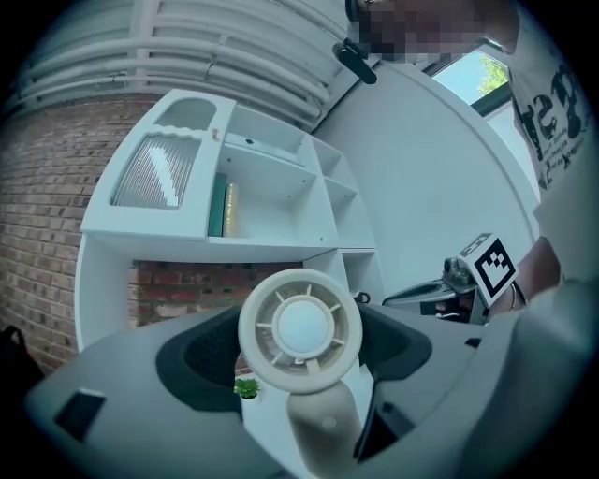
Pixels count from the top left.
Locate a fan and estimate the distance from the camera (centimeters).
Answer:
(299,330), 6.2 cm
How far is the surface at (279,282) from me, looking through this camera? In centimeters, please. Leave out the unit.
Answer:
7.3
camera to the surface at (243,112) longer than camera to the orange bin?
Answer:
Orange bin not found.
